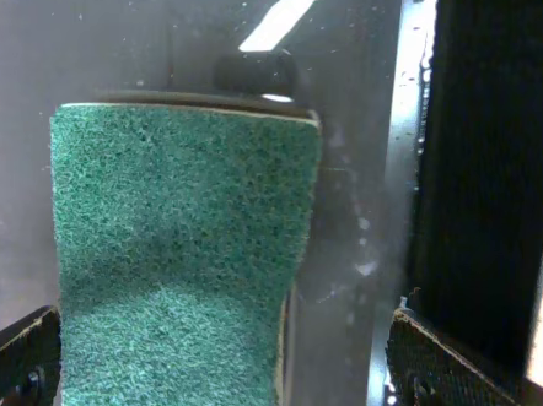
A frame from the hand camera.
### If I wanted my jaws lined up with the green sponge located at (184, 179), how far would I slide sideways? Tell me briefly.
8 millimeters to the left, more or less.

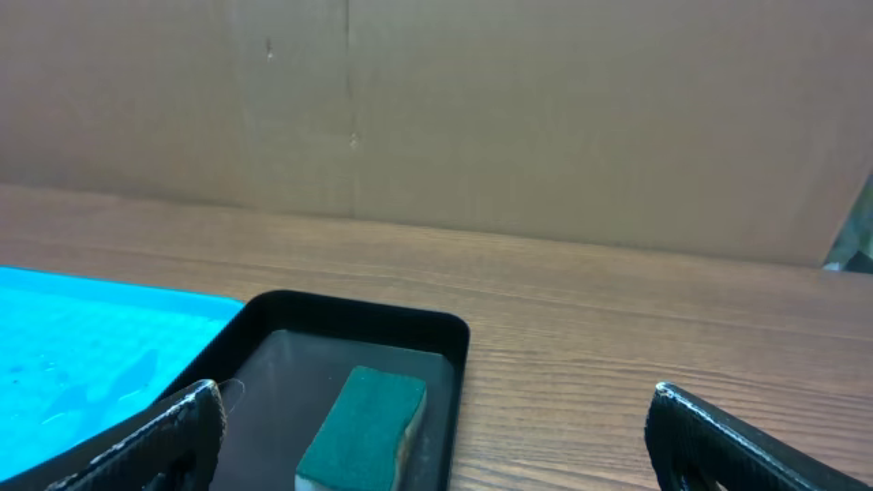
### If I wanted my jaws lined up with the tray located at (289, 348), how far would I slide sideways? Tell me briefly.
125 millimeters to the left, more or less.

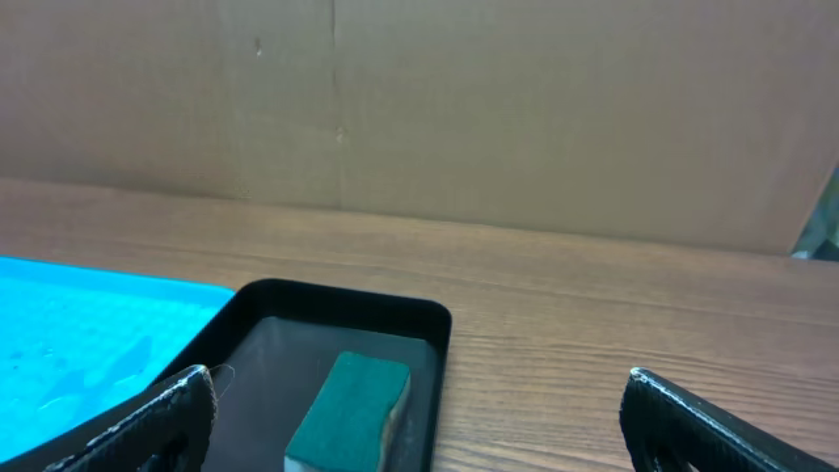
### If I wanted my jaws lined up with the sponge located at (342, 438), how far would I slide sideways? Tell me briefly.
45 millimeters to the left, more or less.

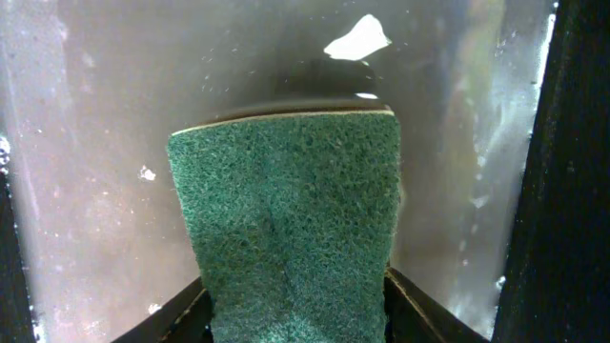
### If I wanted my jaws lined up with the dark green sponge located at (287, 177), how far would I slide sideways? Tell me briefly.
3 millimeters to the left, more or less.

